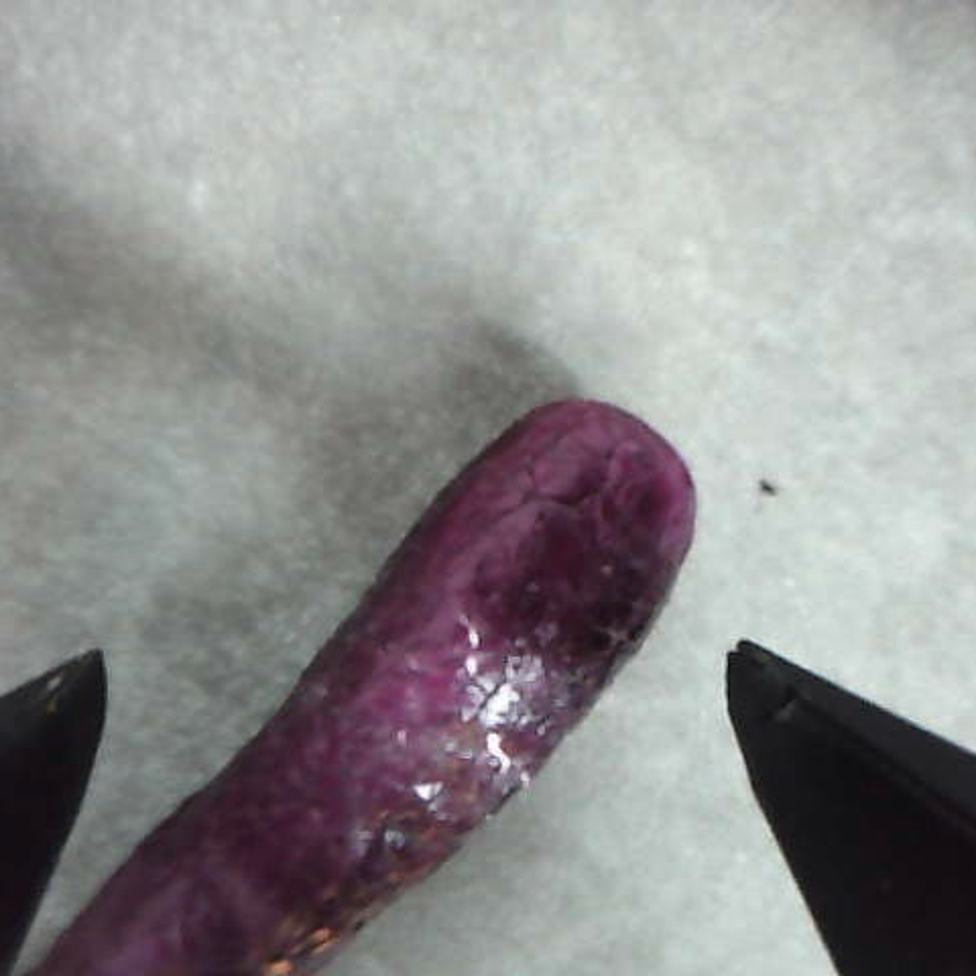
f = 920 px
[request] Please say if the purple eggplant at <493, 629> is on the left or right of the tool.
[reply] right
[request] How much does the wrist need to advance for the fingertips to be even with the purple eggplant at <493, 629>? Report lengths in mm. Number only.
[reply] 5
